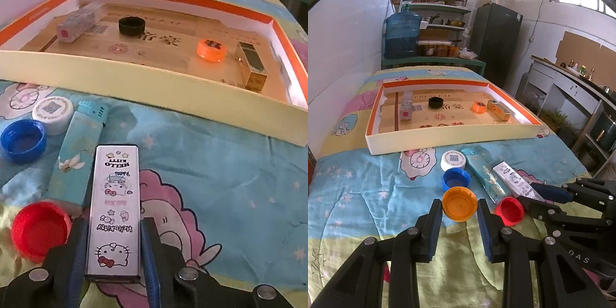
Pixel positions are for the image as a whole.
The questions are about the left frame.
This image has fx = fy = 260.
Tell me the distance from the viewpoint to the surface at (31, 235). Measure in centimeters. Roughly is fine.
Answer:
about 12 cm
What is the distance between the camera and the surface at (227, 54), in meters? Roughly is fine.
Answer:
about 0.26 m
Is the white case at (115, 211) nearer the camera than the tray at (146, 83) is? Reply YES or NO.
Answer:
YES
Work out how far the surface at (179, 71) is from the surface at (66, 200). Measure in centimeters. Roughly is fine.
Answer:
about 16 cm
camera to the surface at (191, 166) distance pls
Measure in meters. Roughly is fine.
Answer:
about 0.16 m
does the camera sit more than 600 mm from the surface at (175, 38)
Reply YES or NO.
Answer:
NO
